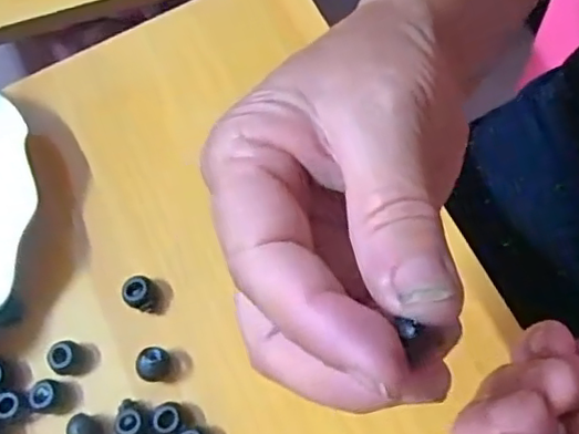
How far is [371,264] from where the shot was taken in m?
0.151

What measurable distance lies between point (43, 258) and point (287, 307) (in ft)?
0.734

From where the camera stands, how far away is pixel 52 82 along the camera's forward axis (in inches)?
14.88

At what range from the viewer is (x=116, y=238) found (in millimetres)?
342

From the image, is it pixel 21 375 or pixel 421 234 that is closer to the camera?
pixel 421 234

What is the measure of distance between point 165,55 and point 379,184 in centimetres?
26.3

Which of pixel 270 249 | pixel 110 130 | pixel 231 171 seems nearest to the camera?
pixel 270 249

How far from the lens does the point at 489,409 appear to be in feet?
0.572

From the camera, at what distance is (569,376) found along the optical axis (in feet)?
0.567

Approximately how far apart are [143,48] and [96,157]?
75 mm

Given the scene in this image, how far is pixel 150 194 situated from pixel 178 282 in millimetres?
55

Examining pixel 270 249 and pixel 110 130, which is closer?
pixel 270 249

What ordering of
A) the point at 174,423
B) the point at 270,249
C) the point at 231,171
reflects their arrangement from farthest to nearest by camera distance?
the point at 174,423, the point at 231,171, the point at 270,249

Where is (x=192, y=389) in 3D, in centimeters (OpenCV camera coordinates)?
(-4.5, 8.0, 31.0)

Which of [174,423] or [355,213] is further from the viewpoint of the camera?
[174,423]

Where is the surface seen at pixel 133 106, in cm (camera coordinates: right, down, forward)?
(-8.8, -6.3, 37.8)

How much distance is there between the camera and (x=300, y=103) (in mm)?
176

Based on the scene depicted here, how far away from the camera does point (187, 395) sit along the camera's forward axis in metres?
0.308

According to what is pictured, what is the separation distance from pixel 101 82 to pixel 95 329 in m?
0.143

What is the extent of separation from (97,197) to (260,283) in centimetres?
22.4

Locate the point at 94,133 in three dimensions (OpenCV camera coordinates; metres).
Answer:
(-0.107, -0.046, 0.366)

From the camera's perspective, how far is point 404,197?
6.10 inches

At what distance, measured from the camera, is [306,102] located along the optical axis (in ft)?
0.574
